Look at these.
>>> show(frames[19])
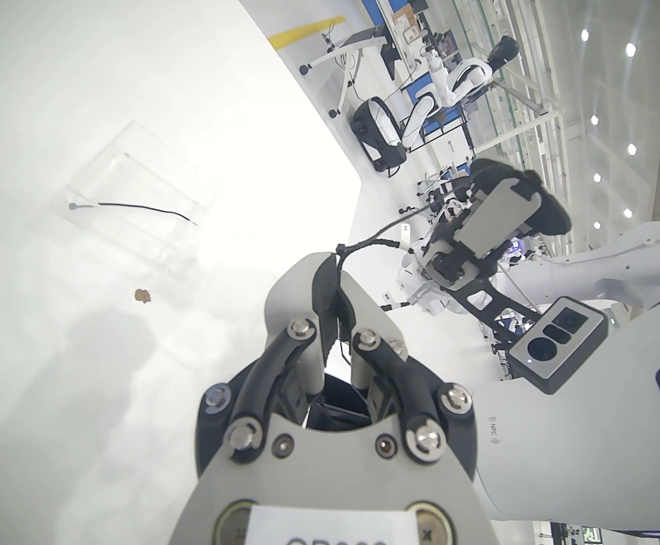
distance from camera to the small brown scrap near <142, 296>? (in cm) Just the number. 21.7
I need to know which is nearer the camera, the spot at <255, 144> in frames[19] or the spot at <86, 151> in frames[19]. spot at <86, 151> in frames[19]
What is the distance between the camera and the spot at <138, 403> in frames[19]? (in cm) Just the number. 19.5
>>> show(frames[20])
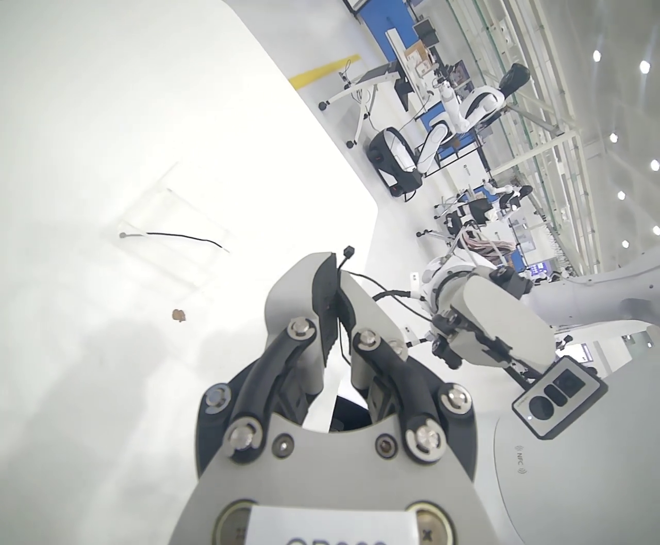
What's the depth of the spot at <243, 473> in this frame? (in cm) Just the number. 5.8
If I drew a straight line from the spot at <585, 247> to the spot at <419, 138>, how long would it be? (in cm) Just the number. 406.5
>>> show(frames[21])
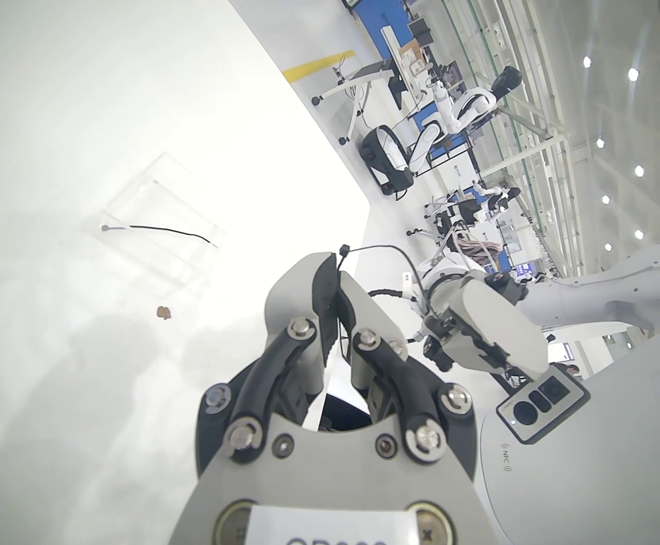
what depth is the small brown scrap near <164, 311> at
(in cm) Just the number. 23.3
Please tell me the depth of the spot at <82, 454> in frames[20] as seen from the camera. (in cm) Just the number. 16.1
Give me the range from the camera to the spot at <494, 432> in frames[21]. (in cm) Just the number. 39.1
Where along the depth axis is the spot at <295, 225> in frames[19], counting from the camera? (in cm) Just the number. 42.0
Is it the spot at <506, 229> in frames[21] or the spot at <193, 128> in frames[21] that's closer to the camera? spot at <193, 128> in frames[21]
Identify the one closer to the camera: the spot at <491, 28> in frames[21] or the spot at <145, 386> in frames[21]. spot at <145, 386> in frames[21]
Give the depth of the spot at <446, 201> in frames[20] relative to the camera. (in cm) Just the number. 420.7
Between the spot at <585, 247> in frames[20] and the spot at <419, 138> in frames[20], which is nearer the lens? spot at <419, 138> in frames[20]
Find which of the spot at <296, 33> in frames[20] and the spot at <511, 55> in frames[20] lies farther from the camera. spot at <511, 55> in frames[20]
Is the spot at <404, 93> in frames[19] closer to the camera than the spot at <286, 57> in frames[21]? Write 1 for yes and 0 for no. 0
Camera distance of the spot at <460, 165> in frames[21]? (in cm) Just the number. 414.2
